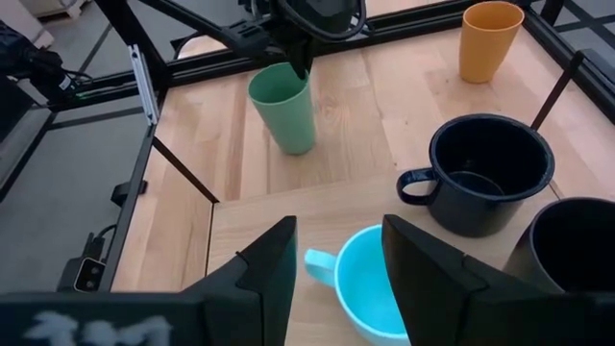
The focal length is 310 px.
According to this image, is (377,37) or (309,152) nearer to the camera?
(309,152)

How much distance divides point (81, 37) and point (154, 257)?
3580 millimetres

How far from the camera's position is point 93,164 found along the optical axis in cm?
188.0

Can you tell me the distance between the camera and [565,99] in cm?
46.0

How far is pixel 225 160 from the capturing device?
0.523m

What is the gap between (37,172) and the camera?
1940 mm

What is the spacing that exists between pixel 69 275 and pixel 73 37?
12.003 feet

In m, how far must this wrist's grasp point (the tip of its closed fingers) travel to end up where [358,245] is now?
0.162

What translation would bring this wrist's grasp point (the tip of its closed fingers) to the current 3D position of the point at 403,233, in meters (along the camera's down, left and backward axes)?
(-0.002, -0.016, 0.021)

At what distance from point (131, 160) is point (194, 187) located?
1.596m

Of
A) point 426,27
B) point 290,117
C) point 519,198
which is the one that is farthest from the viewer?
point 426,27

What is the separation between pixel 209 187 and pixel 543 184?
1.399ft

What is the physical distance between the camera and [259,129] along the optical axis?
54.8 centimetres

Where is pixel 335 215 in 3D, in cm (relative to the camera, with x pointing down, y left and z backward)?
(4.9, -3.3, -37.2)

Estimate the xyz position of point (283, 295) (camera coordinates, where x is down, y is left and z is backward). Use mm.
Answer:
(31, 6, -80)

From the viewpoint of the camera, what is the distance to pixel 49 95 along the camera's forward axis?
0.672 m

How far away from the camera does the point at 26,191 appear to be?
6.087 ft

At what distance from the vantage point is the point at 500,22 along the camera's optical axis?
0.464 meters

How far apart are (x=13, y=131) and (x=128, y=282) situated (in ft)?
8.707

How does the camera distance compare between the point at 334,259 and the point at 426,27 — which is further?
the point at 426,27

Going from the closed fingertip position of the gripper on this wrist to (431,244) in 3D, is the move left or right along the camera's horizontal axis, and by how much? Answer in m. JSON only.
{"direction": "right", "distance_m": 0.021}

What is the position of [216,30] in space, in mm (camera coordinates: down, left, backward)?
(-272, 173, -583)

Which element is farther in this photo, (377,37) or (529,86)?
(377,37)

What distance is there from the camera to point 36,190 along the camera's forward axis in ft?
6.058

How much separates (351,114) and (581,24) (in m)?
2.066

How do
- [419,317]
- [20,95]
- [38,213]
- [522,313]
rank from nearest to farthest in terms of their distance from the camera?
[522,313] < [419,317] < [38,213] < [20,95]

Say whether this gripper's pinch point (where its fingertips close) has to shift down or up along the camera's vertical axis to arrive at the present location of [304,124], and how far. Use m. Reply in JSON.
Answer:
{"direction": "up", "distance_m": 0.090}
